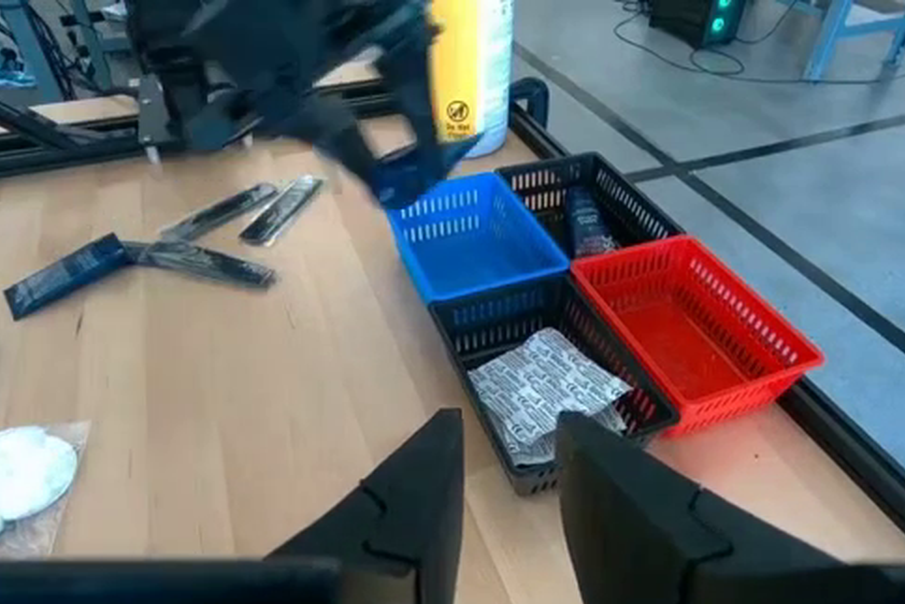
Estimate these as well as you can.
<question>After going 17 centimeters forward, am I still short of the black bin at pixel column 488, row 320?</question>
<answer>yes</answer>
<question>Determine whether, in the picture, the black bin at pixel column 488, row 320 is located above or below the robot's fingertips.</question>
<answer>above</answer>
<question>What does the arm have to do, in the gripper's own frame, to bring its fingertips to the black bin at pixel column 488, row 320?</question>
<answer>1.2 centimeters to the right, 9.7 centimeters down and 34.0 centimeters forward</answer>
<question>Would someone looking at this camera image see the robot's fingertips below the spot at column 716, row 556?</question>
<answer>no</answer>
